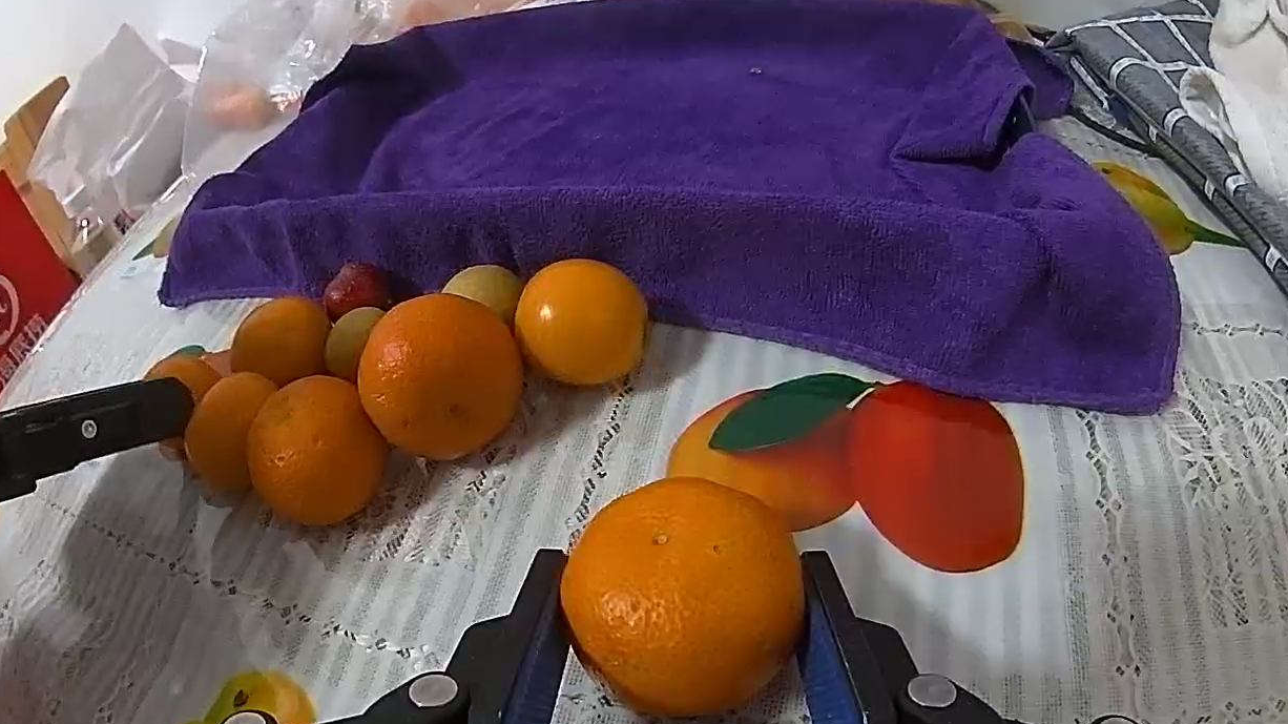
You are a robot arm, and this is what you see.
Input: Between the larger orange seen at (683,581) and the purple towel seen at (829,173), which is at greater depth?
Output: The purple towel
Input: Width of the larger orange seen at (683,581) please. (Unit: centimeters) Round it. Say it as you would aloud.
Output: Four centimetres
